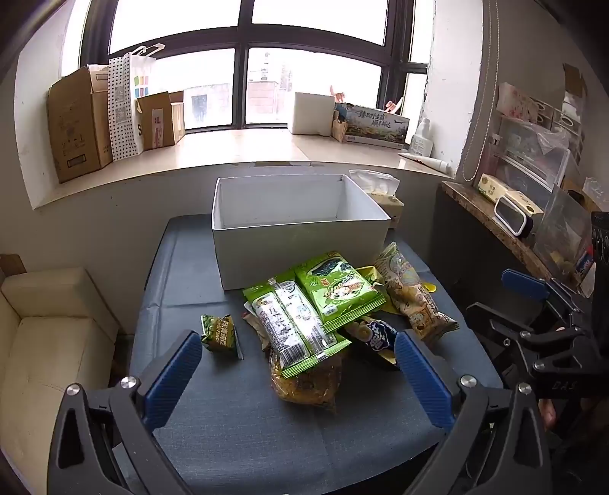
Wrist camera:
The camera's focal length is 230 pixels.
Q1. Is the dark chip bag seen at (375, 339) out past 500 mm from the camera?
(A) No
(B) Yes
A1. (A)

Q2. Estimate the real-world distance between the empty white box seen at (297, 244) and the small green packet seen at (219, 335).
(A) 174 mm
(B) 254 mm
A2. (A)

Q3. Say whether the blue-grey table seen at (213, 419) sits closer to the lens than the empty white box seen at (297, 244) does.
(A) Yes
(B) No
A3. (A)

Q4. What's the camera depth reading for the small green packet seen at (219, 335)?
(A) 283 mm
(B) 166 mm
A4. (A)

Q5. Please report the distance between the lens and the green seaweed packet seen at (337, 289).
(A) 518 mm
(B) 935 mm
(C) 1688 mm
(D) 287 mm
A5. (D)

